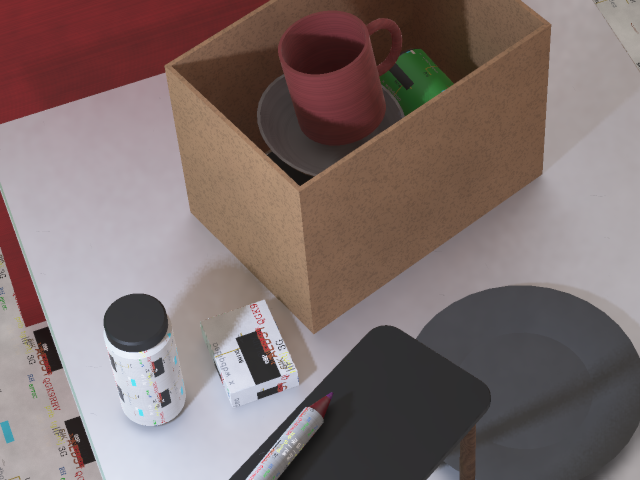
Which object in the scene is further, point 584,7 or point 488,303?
point 584,7

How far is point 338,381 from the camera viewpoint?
1.527 m

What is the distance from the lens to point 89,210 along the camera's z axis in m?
1.944

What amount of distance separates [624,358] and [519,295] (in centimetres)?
12.0

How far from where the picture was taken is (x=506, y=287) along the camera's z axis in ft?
6.033

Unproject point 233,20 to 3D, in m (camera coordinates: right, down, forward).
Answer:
(-0.110, -0.280, 2.431)

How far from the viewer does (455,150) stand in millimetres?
1794

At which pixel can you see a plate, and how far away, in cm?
(541, 381), 178.5 cm

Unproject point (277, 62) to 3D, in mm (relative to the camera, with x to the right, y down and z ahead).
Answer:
(-42, -174, 1866)

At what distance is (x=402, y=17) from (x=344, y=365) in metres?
0.541

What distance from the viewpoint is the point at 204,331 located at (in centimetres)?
181.4

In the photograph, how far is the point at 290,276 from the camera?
179.9 cm

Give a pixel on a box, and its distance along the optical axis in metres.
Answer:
(249,353), 1.795 metres

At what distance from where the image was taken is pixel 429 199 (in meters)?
1.820

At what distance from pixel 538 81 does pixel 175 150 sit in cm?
40.2

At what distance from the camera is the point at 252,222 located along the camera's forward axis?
5.911 feet

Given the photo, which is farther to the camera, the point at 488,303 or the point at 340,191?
the point at 488,303

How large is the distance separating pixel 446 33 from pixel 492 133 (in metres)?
0.159
